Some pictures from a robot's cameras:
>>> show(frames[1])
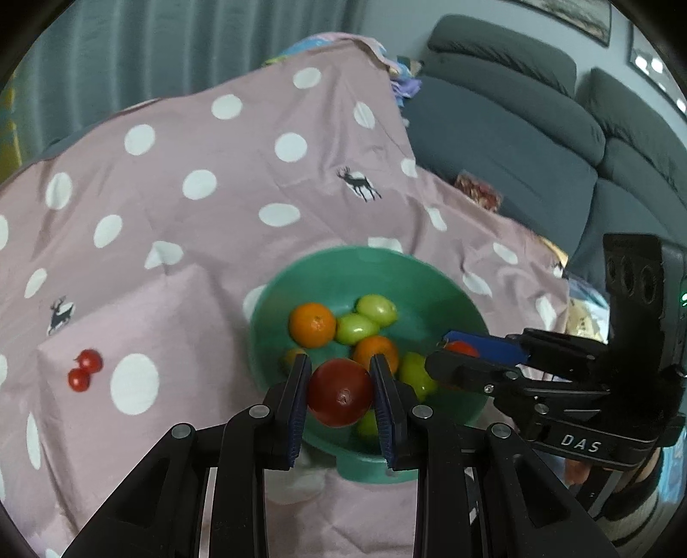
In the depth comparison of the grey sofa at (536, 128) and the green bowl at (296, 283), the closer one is the green bowl.
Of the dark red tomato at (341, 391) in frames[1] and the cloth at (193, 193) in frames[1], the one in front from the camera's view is the dark red tomato.
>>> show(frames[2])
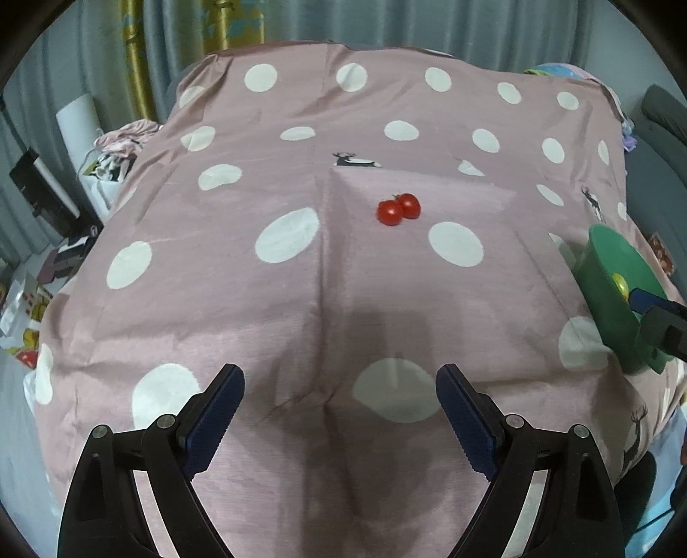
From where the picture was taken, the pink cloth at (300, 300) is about 18.9 cm away.
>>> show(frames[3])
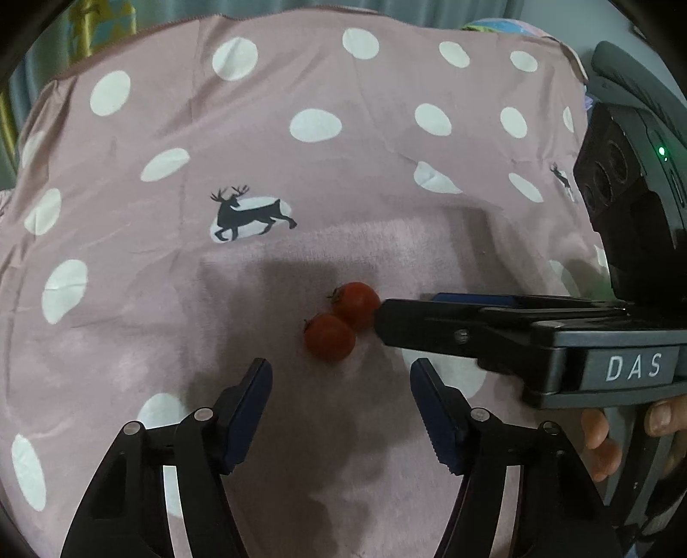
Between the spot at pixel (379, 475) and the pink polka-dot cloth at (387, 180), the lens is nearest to the spot at pixel (379, 475).
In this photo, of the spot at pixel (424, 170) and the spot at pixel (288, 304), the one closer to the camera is the spot at pixel (288, 304).
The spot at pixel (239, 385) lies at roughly 9.2 cm from the camera.
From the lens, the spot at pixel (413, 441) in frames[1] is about 6.8 cm away.
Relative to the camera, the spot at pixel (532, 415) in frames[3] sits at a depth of 14.1 cm.
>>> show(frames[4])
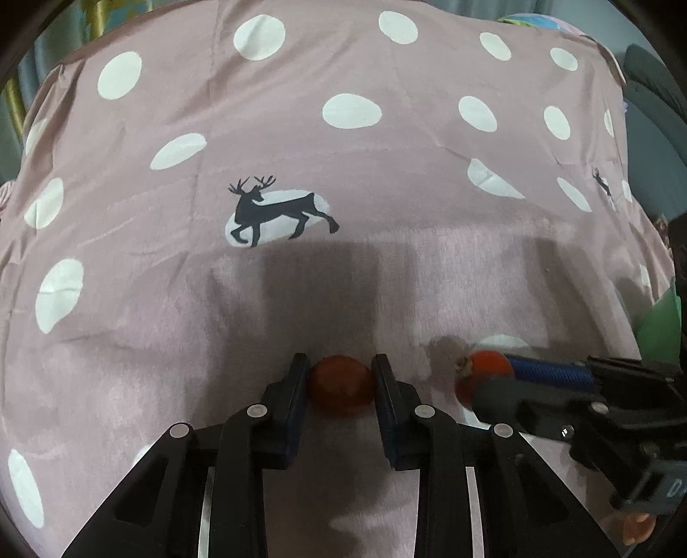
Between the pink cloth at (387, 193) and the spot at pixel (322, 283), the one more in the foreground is the spot at pixel (322, 283).
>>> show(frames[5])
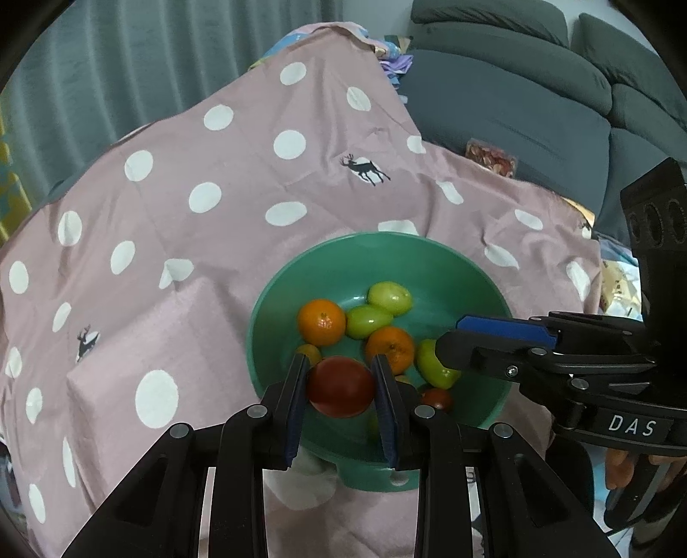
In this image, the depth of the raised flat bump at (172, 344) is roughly 25.9 cm.
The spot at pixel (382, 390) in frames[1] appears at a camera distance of 9.1 cm.
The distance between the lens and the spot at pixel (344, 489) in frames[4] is 9.4 cm.
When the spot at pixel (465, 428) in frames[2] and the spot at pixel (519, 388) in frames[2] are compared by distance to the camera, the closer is the spot at pixel (465, 428) in frames[2].
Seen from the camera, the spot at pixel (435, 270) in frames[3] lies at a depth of 19.2 cm.
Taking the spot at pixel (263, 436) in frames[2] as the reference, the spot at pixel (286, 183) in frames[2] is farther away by 17.9 cm.
